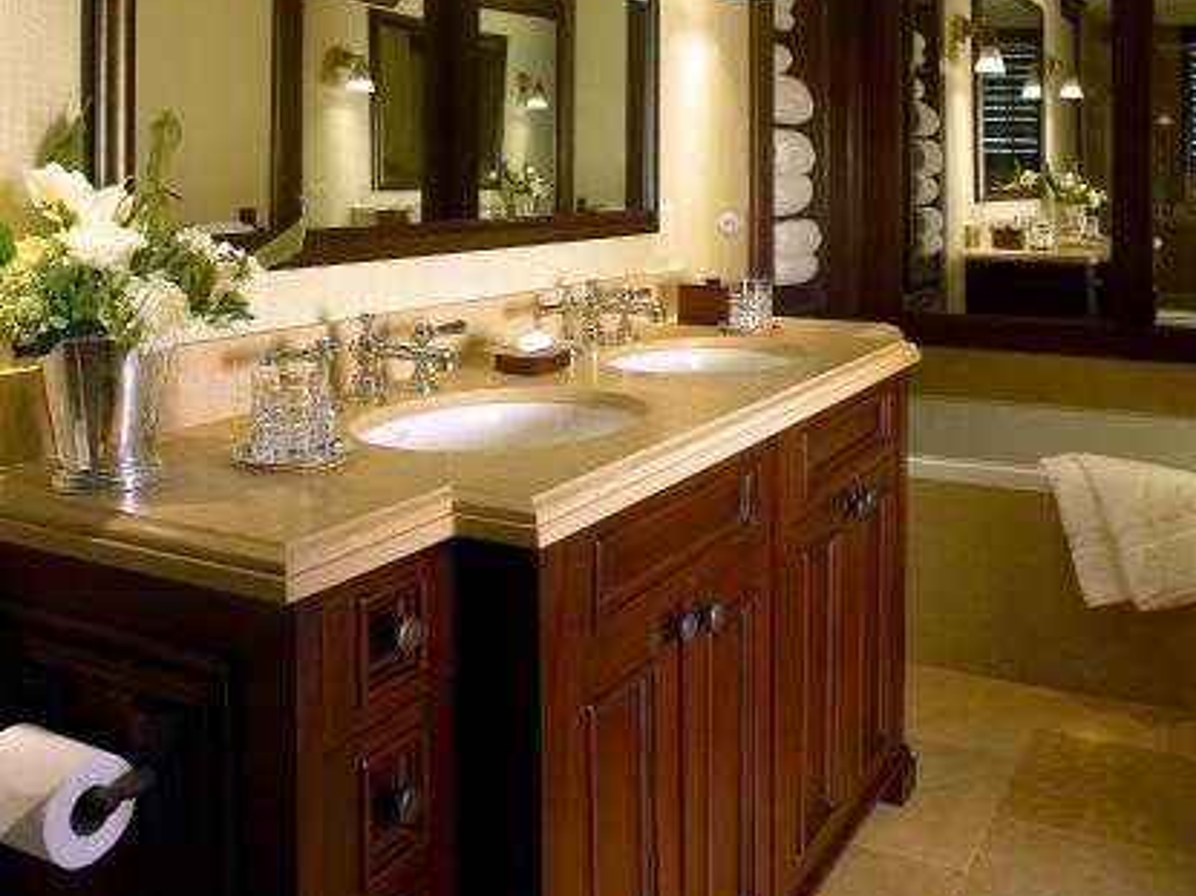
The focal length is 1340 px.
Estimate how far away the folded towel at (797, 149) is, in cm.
367.4
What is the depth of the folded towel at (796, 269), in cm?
373.7
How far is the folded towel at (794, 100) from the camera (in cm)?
365.3
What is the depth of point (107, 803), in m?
1.183
